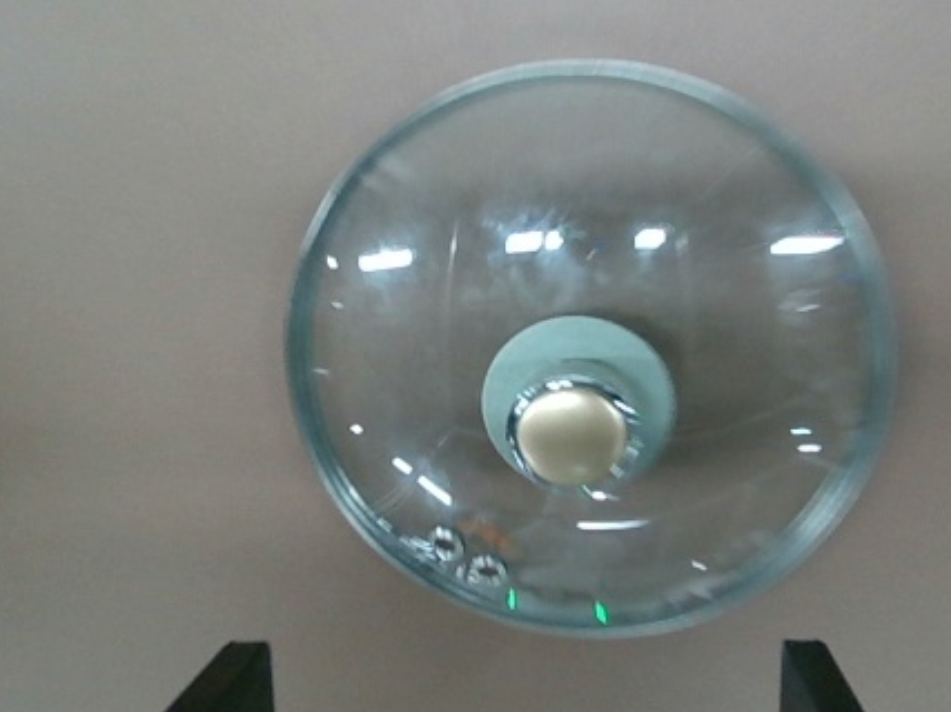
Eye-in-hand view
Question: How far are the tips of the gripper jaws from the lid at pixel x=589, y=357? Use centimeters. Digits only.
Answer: 14.5

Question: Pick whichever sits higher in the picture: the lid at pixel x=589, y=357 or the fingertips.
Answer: the lid at pixel x=589, y=357

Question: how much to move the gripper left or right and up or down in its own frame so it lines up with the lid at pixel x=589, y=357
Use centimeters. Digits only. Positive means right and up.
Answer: (1.2, 4.3)

